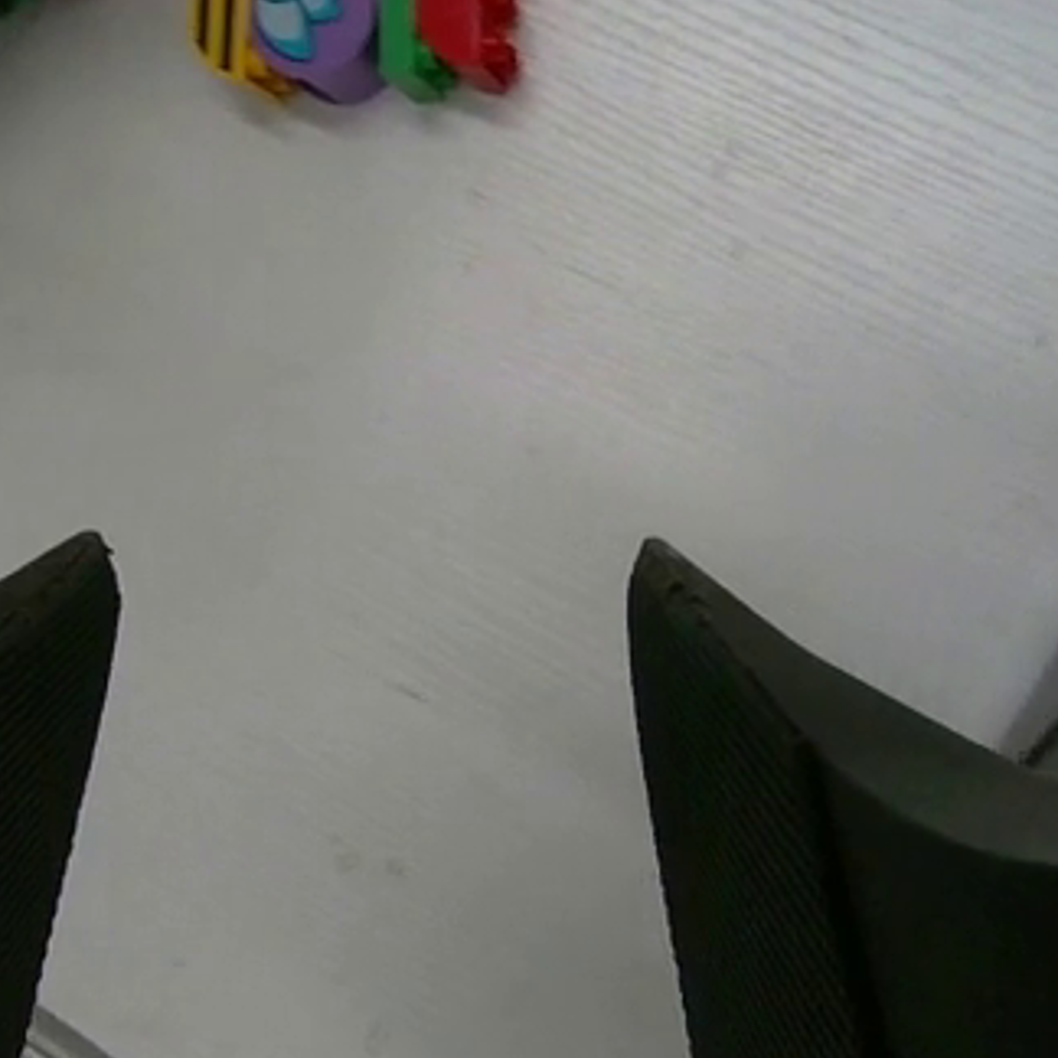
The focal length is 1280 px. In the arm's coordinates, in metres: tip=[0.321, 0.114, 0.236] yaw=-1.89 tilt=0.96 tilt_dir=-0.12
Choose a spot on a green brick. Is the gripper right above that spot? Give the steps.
Green brick: pixel (409, 63)
Where the gripper would land: (620, 520)
Gap right in the image ≈ -0.054 m
Gap up in the image ≈ 0.126 m
Image right, in the arm's axes = (cos(yaw), sin(yaw)) = (cos(-1.89), sin(-1.89)) = (-0.314, -0.949)
Image up, in the arm's axes = (-sin(yaw), cos(yaw)) = (0.949, -0.314)
Move = gap right × image right + gap up × image up = -0.054 × (-0.314, -0.949) + 0.126 × (0.949, -0.314) = (0.137, 0.012) m
Target = tip + move = (0.321, 0.114) + (0.137, 0.012) = (0.458, 0.126) m
Distance to move = √(0.137² + 0.012²) = 0.138 m
Lined up (within 0.02 m)? 0.138 ≥ 0.02, so no
